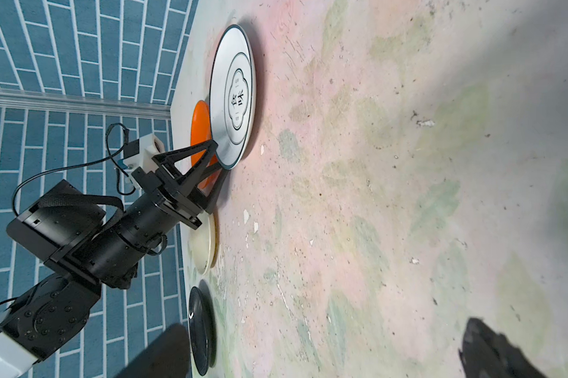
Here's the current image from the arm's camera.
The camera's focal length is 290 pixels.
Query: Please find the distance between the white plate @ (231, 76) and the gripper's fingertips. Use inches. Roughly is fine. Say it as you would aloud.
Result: Sixteen inches.
